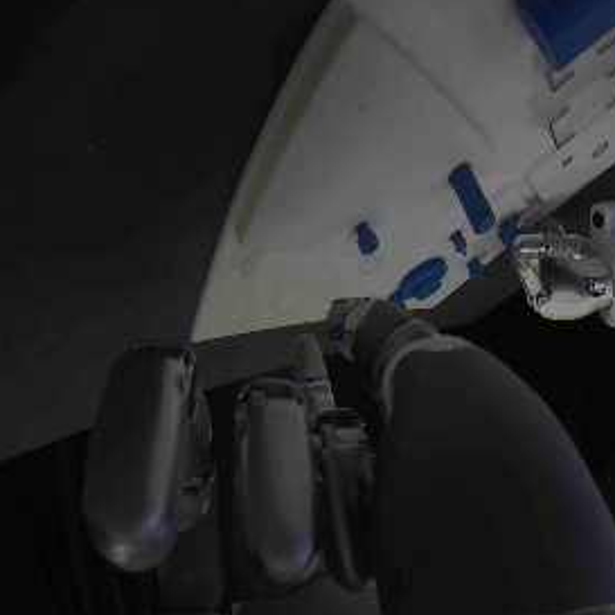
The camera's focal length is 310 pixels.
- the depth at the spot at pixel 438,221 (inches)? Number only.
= 10
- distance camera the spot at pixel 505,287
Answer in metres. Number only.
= 0.62
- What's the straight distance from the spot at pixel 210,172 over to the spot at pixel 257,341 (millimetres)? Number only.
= 208
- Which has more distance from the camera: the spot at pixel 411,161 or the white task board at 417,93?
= spot at pixel 411,161
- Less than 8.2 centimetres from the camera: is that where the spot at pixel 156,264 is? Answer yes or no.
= No
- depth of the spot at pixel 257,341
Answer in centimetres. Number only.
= 34
